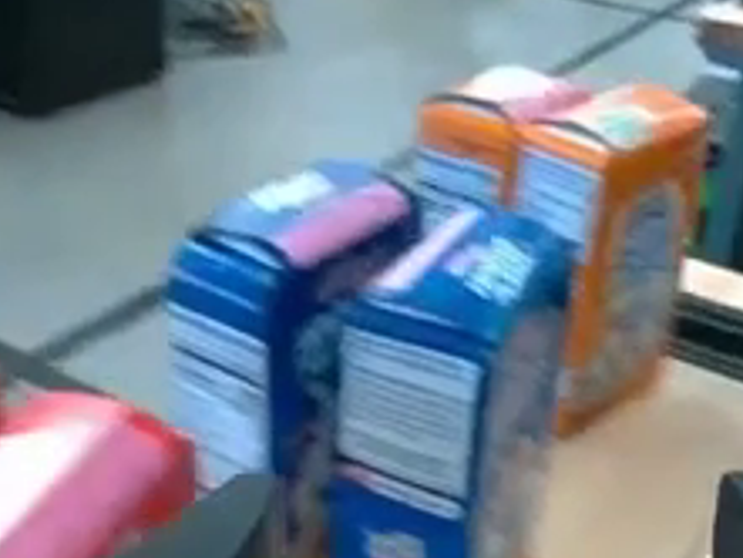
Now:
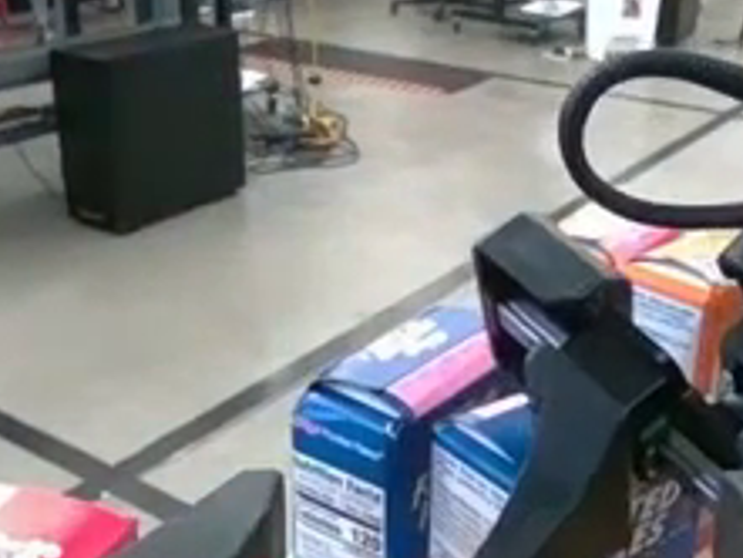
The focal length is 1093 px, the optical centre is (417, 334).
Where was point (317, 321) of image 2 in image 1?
hidden
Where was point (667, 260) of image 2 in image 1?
[568, 123]
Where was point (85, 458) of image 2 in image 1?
out of view
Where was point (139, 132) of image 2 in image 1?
[55, 12]
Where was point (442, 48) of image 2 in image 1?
out of view
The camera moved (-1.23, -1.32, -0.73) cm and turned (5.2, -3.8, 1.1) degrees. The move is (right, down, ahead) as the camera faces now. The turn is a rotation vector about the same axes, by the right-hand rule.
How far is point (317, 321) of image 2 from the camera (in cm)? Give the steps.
Same point in image 1: hidden, so can't triangulate
Depth by eye ≈ 301.9 cm
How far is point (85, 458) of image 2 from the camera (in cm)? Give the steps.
Same point in image 1: out of view, so can't triangulate
Depth by eye ≈ 236.5 cm
